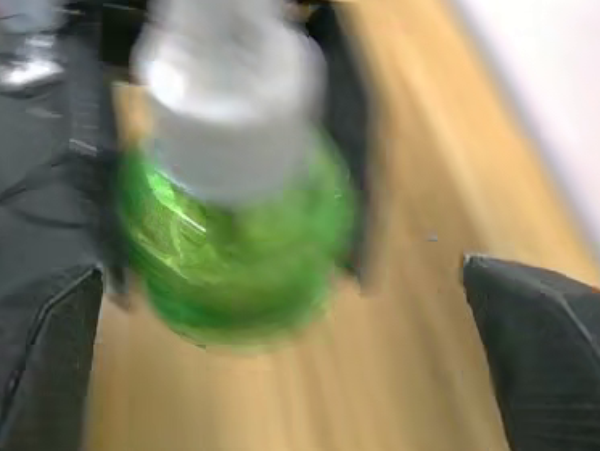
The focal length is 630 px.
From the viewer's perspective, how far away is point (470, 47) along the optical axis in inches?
20.31

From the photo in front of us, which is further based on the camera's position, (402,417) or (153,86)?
(402,417)

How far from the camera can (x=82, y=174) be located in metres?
0.12

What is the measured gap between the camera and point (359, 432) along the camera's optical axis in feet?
1.04

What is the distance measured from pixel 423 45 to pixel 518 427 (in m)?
0.47

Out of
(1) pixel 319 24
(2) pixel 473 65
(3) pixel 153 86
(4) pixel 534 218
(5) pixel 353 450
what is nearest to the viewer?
(3) pixel 153 86

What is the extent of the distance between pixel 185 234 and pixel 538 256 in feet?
1.04

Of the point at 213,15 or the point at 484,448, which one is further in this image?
the point at 484,448

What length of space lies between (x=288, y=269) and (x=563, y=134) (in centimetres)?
37.1

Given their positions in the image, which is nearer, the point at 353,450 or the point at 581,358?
the point at 581,358

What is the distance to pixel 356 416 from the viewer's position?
1.062ft

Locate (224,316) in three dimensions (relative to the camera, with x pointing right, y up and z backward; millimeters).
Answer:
(-14, -17, -116)

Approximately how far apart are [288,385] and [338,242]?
0.749 ft

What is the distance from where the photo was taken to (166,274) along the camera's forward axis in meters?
0.11

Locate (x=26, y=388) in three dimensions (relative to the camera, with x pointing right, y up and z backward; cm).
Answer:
(-2.9, -1.8, -6.5)

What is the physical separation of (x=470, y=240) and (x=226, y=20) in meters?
0.33

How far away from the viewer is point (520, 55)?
47.9cm

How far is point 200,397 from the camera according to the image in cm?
33.0

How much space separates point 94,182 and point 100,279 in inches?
0.95

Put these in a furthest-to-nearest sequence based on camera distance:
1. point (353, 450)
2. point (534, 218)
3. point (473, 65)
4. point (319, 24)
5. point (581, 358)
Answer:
point (473, 65) → point (534, 218) → point (353, 450) → point (319, 24) → point (581, 358)

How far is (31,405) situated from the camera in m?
0.07

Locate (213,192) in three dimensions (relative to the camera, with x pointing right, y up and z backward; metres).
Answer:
(-0.014, 0.005, -0.101)

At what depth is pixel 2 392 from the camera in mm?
62
